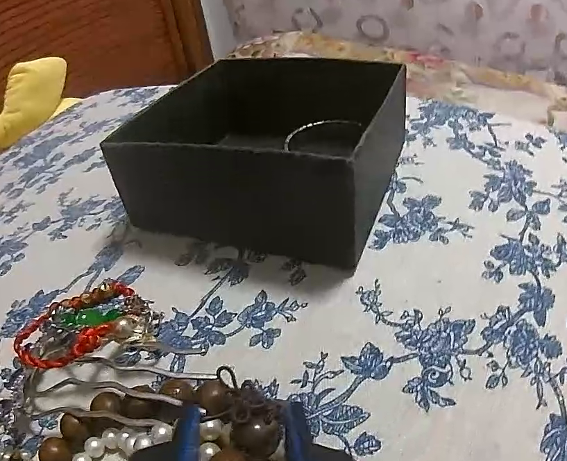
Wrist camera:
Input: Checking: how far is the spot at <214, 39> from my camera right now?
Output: It's about 2209 mm away.
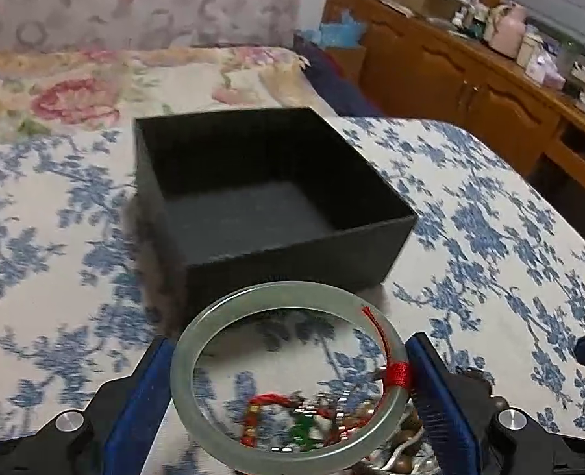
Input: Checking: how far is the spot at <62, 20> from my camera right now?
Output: It's about 1486 mm away.
